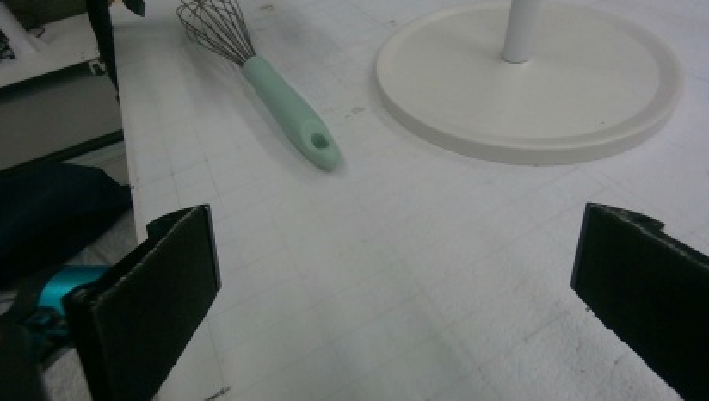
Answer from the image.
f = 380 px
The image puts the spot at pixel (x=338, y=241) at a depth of 19.7 cm.
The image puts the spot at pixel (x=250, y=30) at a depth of 38.9 cm.
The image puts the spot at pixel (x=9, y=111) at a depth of 161.1 cm.
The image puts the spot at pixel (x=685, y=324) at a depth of 6.6 cm.
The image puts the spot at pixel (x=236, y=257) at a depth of 19.8 cm.
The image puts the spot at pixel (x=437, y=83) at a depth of 26.5 cm.
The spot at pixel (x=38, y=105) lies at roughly 161.0 cm from the camera.
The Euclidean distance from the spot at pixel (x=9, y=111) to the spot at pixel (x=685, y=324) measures 223.0 cm.
